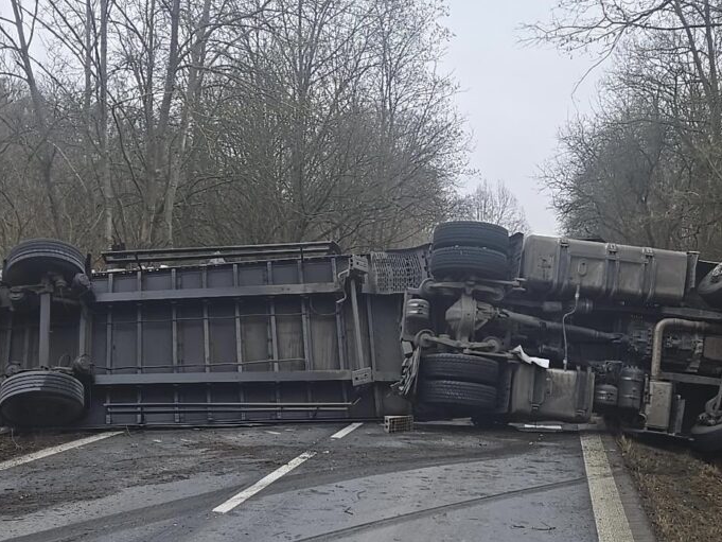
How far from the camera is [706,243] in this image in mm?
26803

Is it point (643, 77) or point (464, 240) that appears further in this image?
point (643, 77)

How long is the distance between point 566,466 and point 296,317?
3.95 m

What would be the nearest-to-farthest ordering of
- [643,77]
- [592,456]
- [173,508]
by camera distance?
[173,508]
[592,456]
[643,77]

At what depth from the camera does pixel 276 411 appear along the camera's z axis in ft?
37.8

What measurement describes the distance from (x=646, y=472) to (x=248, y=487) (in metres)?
3.62

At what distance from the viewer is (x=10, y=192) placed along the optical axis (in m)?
22.4

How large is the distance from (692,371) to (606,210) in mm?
36764

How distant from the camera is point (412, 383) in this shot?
1095 centimetres

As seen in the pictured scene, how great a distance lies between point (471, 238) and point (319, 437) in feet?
9.01

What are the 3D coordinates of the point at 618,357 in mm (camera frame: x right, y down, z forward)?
(2899, 977, 11406)

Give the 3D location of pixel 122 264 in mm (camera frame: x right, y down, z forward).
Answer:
(-3007, -79, 12223)

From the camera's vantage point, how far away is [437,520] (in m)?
6.87

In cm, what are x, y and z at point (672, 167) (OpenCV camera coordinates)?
(1220, -411, 3946)

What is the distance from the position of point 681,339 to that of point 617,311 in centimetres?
73

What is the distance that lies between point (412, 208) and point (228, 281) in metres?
24.9

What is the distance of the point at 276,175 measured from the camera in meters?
26.5

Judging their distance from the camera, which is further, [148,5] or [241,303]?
[148,5]

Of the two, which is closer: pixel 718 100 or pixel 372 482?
pixel 372 482

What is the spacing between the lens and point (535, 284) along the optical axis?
1112cm

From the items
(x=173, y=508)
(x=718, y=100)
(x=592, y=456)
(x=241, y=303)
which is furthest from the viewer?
(x=718, y=100)

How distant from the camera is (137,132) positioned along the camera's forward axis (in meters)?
21.5

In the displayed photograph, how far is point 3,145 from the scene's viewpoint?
64.4 ft
